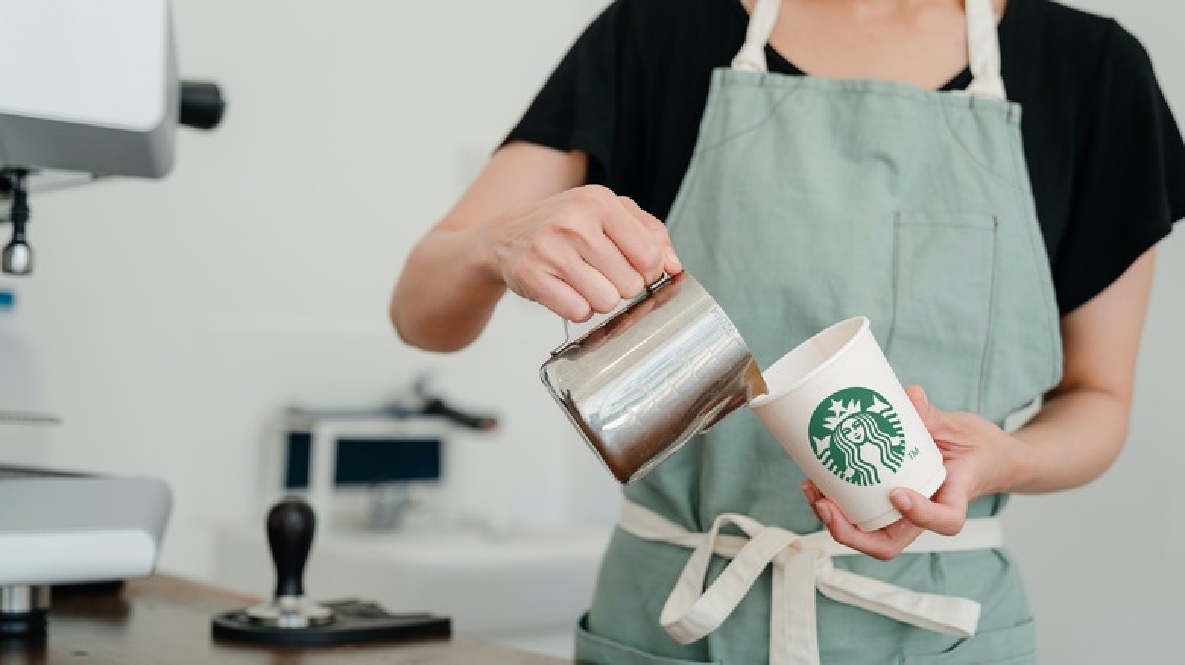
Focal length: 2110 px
[INFO] the stainless steel milk pitcher grasp width: 4.0 in
[INFO] length of the white paper cup: 4.3 in
